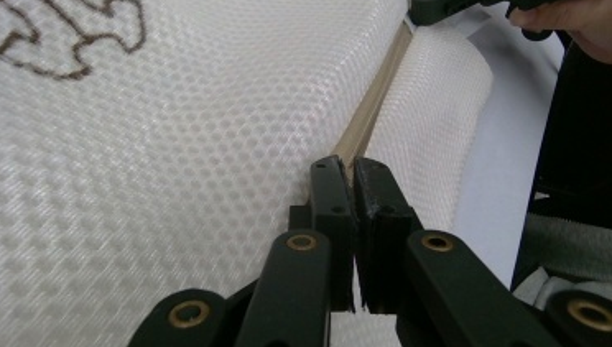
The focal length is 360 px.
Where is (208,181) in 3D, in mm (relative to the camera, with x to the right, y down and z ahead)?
(-30, 3, 110)

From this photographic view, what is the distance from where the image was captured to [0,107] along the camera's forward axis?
10.4cm

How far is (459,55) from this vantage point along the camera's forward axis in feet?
0.771

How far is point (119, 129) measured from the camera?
0.337ft

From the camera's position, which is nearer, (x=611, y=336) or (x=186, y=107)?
(x=611, y=336)

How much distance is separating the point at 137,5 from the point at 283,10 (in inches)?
2.64

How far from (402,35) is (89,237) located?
199 mm

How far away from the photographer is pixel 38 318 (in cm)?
8.9

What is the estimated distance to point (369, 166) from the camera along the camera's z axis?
0.359ft

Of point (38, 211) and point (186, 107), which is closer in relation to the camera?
point (38, 211)

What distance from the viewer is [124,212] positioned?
0.317ft

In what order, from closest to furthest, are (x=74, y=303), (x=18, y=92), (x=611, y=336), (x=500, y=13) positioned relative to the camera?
(x=611, y=336), (x=74, y=303), (x=18, y=92), (x=500, y=13)

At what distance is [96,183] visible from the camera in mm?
95

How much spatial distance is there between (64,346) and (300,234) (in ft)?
0.204

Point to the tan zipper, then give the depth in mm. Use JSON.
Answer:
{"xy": [372, 109], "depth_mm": 175}

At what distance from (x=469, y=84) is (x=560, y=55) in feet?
0.652

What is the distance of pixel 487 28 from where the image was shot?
0.939 feet

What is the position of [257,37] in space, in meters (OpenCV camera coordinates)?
(-0.021, -0.060, 0.160)
